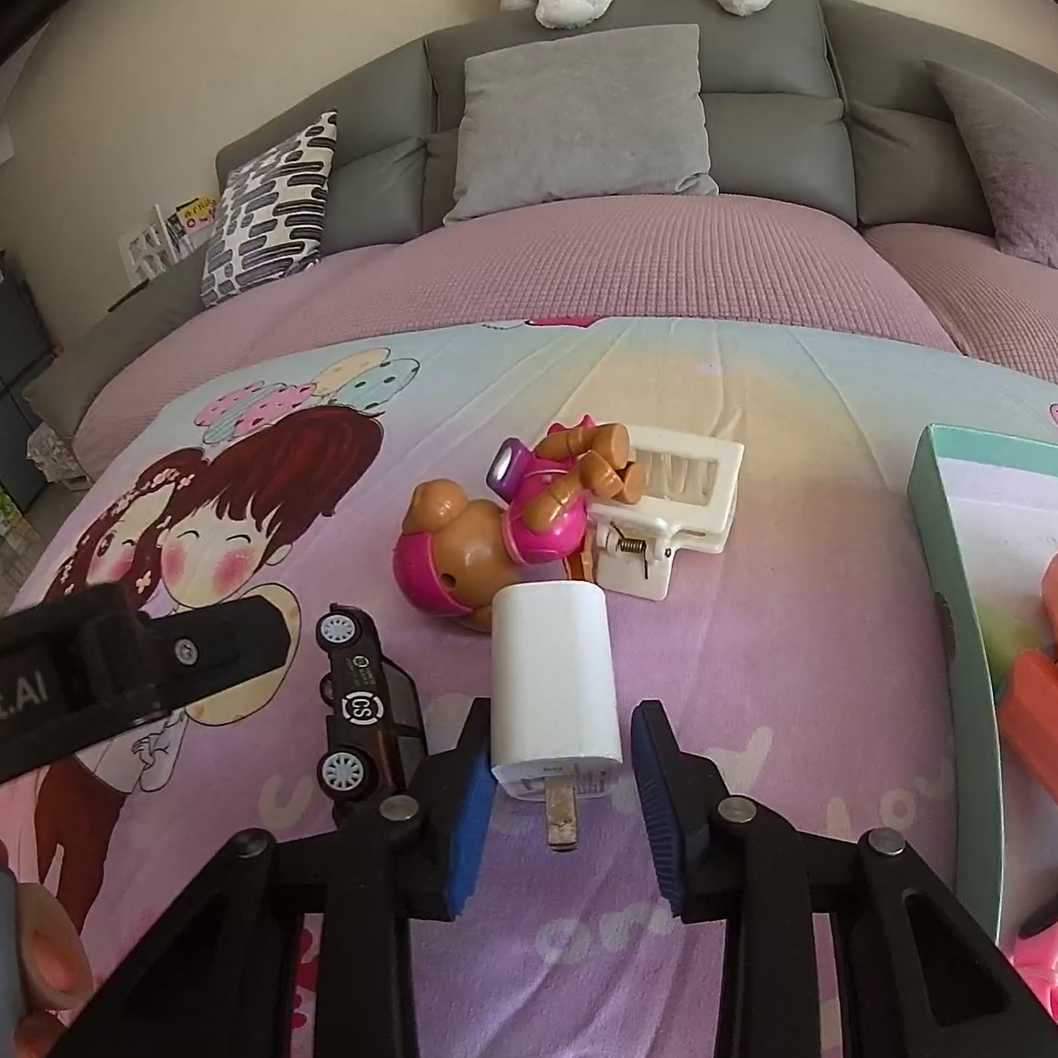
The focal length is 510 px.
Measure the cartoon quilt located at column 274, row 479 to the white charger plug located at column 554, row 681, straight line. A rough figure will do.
Estimated: 21 cm.
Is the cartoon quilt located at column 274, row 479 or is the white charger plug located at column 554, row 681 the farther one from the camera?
The cartoon quilt is further.
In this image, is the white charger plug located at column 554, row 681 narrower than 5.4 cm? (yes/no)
Yes.
